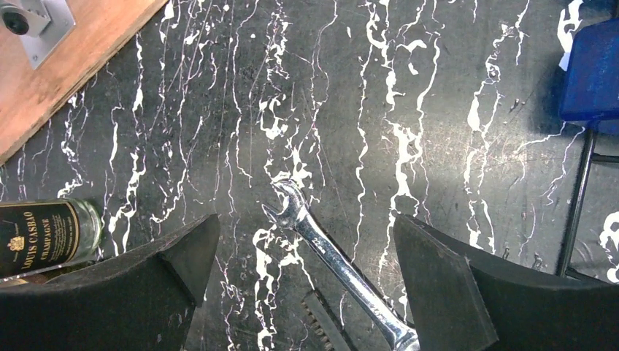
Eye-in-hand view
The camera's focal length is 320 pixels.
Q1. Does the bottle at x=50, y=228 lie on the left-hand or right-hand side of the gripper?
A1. Left

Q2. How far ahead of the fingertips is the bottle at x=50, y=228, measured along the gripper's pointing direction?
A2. About 104 mm

